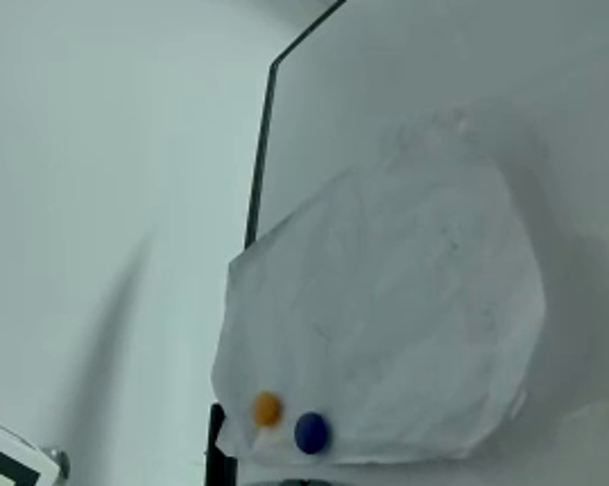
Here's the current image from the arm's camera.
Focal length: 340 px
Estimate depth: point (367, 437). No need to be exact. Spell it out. One hundred seventy-seven millimetres.
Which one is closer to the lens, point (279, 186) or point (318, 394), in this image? Point (318, 394).
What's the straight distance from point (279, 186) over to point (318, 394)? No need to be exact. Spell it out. Two hundred forty millimetres.
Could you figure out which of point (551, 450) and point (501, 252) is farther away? Point (501, 252).
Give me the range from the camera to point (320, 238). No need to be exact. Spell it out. Two hundred sixty-nine millimetres.
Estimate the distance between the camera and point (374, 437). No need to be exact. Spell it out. One hundred seventy-four millimetres.
